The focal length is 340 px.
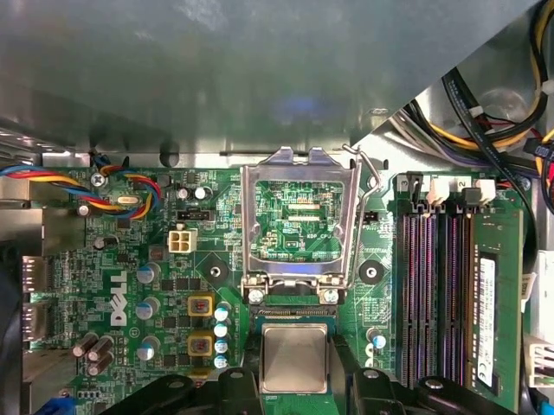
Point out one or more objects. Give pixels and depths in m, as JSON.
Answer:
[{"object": "cpu", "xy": [294, 357], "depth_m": 0.150}, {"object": "green circuit board", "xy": [131, 258], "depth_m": 0.165}]

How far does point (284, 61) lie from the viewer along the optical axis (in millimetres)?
67

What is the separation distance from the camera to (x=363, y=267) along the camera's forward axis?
16.7 cm

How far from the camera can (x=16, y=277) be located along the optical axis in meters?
0.109

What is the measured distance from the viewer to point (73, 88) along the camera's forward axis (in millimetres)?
82

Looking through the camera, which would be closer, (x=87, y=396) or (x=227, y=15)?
(x=227, y=15)

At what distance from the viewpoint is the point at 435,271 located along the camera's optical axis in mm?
168

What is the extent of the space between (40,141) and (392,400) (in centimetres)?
16.3

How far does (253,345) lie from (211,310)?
0.090ft

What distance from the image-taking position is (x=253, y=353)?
136 millimetres

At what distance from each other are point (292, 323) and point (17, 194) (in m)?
0.125

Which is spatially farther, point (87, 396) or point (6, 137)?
point (87, 396)

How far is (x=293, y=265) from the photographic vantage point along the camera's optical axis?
0.526 feet

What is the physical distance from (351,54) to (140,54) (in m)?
0.039

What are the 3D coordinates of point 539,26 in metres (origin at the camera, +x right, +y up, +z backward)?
(0.128, 0.091, -0.166)

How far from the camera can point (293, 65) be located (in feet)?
0.223

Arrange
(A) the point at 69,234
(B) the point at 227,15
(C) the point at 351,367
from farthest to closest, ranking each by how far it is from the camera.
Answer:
(A) the point at 69,234, (C) the point at 351,367, (B) the point at 227,15

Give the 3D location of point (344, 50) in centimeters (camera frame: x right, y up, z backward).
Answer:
(1.2, 2.9, -6.2)
